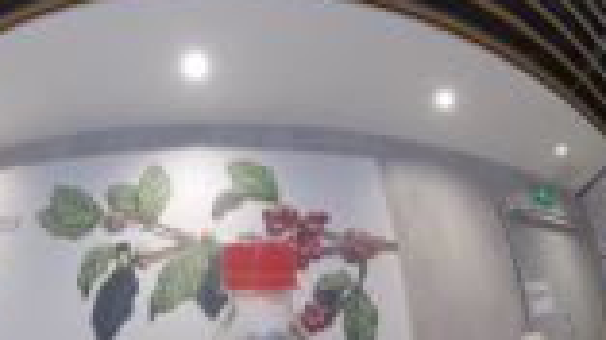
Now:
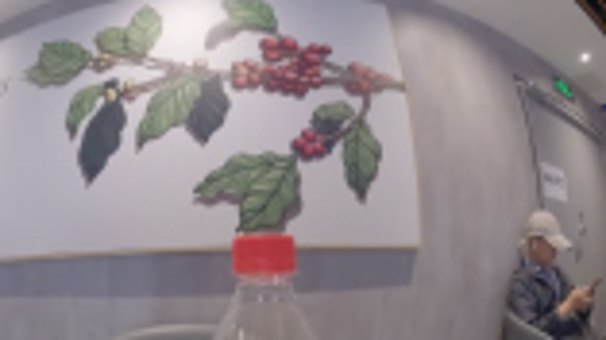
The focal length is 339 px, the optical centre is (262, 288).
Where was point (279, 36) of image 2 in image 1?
[281, 206]
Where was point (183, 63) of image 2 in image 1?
[191, 233]
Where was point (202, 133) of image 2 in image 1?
[211, 308]
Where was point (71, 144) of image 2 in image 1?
[83, 304]
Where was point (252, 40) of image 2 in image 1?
[256, 210]
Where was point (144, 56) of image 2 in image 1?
[155, 221]
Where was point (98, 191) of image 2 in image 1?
out of view
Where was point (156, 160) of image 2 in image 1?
[167, 332]
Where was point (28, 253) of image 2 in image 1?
out of view
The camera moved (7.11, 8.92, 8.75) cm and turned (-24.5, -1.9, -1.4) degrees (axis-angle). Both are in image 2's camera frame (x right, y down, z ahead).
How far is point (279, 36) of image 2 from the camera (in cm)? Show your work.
Same point in image 1: (281, 206)
Lens distortion: too large to triangulate
Estimated depth: about 110.1 cm
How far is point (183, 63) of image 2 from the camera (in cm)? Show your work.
Same point in image 1: (191, 233)
Lens distortion: too large to triangulate
Estimated depth: about 108.1 cm
